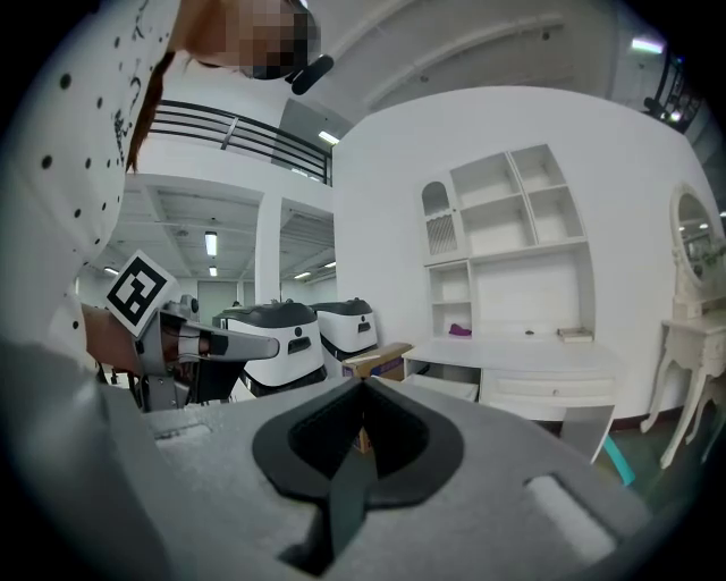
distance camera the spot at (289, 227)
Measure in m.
2.904 m
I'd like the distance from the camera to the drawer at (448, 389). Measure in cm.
69.0 cm
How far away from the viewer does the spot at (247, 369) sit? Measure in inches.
27.4 in
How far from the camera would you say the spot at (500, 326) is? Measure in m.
0.960 m
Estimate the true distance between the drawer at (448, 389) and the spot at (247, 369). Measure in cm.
96.4 cm
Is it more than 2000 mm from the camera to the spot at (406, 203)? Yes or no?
No
